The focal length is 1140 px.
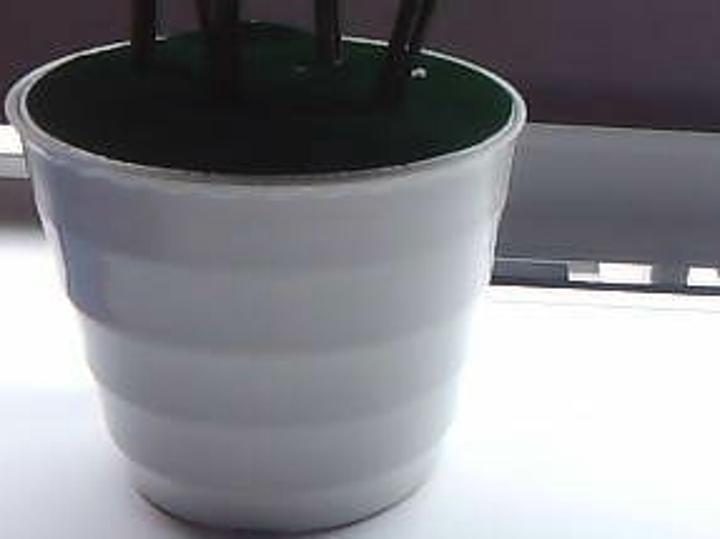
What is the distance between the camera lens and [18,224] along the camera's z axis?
0.625 metres

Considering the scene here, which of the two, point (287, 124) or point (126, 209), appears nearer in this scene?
point (126, 209)

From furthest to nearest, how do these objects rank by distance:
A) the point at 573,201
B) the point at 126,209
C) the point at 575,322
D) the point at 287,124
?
1. the point at 573,201
2. the point at 575,322
3. the point at 287,124
4. the point at 126,209

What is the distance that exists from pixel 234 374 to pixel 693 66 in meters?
0.388

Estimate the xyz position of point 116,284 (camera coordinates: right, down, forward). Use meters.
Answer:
(-0.069, 0.004, 0.344)

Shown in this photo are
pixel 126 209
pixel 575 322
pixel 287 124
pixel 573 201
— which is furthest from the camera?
pixel 573 201

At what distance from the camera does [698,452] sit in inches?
16.62

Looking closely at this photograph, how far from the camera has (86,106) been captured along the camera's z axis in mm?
390

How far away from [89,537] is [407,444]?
4.18 inches

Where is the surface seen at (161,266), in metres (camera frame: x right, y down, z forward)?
(-0.055, -0.001, 0.331)

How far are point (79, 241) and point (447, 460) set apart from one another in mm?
156

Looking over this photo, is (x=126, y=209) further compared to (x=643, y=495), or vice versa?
(x=643, y=495)

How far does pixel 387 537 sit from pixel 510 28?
345 mm

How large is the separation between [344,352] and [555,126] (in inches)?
12.06

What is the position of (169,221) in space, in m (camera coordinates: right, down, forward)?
(-0.051, -0.013, 0.321)

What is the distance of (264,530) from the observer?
0.383m

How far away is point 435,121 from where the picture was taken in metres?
0.379

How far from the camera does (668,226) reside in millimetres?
618

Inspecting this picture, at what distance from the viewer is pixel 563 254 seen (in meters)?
0.601

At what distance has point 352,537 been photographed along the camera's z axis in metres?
0.382

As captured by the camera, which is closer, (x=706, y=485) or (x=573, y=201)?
(x=706, y=485)

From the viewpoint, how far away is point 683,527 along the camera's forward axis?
380 mm
